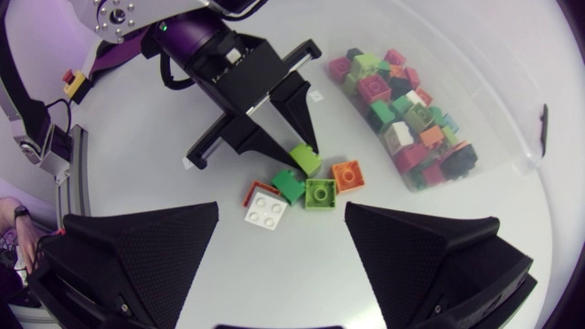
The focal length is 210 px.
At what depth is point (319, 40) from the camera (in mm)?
348

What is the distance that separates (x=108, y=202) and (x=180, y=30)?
0.921ft

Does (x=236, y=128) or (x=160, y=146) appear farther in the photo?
(x=160, y=146)

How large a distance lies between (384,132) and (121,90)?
50.0 cm

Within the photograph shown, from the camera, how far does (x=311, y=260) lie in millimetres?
204

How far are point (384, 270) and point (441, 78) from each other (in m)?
0.14

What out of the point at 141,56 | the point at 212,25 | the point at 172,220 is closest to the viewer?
the point at 172,220

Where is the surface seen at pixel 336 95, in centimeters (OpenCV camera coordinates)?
(7.7, -8.6, 29.1)

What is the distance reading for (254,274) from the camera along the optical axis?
19.9 centimetres

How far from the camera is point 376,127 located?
0.25 metres

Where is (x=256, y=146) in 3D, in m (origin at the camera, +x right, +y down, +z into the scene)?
(-0.025, -0.007, 0.185)

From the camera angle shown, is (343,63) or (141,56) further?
(141,56)

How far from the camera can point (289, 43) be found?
0.35 m

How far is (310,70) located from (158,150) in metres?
0.26

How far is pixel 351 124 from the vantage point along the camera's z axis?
0.27 metres

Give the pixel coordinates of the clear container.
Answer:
(512, 158)

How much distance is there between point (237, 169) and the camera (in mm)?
250

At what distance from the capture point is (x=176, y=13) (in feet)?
0.37
